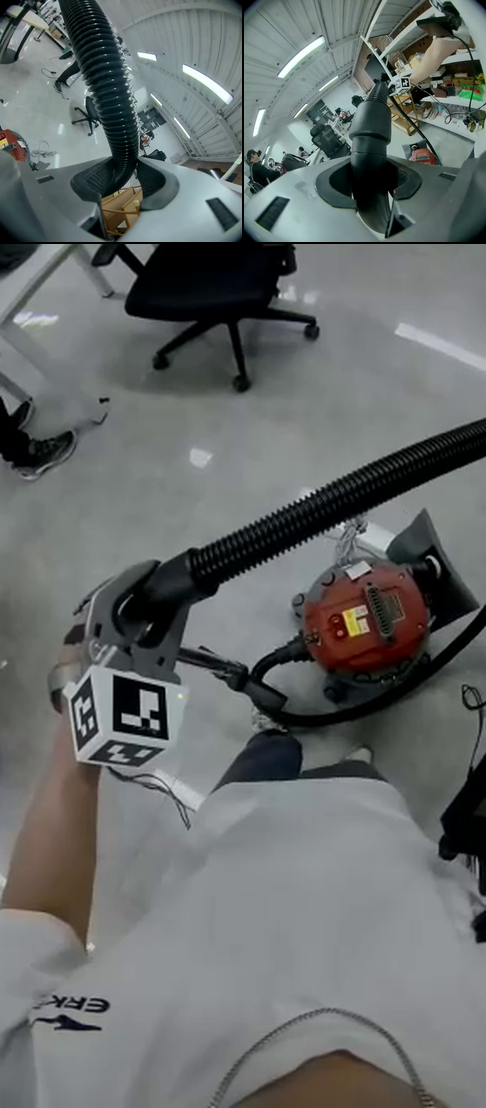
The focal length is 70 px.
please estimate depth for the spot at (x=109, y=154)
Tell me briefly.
5.2 ft, roughly.
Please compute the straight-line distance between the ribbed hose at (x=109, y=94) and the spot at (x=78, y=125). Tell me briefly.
Estimated: 4.7 ft.
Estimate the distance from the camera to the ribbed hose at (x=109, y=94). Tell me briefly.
It's roughly 0.2 ft from the lens.
